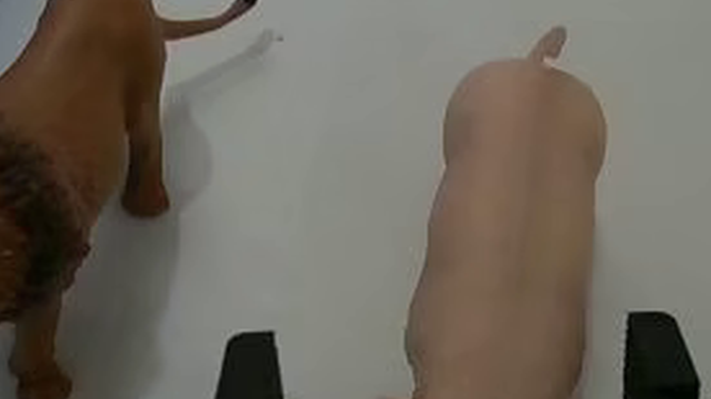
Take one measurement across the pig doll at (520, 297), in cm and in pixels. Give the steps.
Real size: about 3.0 cm
Opposite edges: (416, 290), (588, 303)
Apparent size = sqrt((588 - 416)^2 + (303 - 290)^2) = 172 px
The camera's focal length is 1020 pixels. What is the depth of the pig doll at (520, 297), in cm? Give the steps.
Depth = focal length * real size / apparent size = 1020 * 3.0 / 172 = 17.8 cm
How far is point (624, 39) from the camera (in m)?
0.255
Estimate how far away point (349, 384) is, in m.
0.191
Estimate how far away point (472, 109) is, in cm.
18.6
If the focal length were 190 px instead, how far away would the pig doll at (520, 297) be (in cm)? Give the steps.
Depth = focal length * real size / apparent size = 190 * 3.0 / 172 = 3.3 cm
